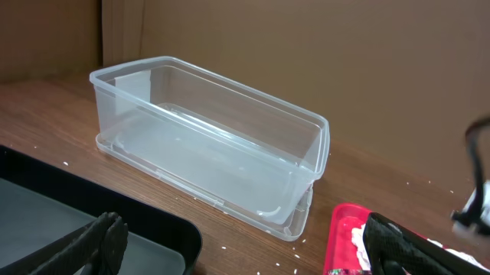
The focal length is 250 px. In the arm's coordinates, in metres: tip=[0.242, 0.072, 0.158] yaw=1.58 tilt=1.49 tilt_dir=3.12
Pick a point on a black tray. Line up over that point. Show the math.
Black tray: pixel (53, 202)
Where the gripper would land: below the picture
Error right in the picture ≈ -0.166 m
Error up in the picture ≈ 0.131 m
Picture right, in the arm's axes = (cos(yaw), sin(yaw)) = (cos(1.58), sin(1.58)) = (-0.009, 1.000)
Picture up, in the arm's axes = (-sin(yaw), cos(yaw)) = (-1.000, -0.009)
Move = error right × picture right + error up × picture up = -0.166 × (-0.009, 1.000) + 0.131 × (-1.000, -0.009) = (-0.130, -0.167) m
Target = tip + move = (0.242, 0.072) + (-0.130, -0.167) = (0.112, -0.095) m
Length of the move = √((-0.130)² + (-0.167)²) = 0.212 m
Lined up already (within 0.02 m)? 0.212 ≥ 0.02, so no
